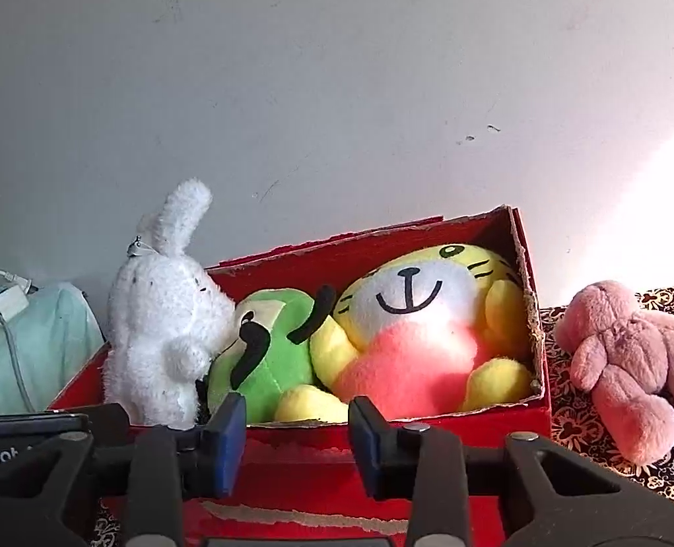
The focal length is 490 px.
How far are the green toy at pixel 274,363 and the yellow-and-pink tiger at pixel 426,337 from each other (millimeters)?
The distance is about 83 millimeters.
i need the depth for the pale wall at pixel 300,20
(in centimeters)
I'd say 38.5 centimeters.
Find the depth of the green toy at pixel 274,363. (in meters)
Roughly 0.262 meters from the viewpoint.
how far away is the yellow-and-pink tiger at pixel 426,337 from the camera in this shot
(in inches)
About 9.7 inches from the camera.
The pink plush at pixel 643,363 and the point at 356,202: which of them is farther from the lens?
It would be the point at 356,202.
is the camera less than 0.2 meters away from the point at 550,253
No.
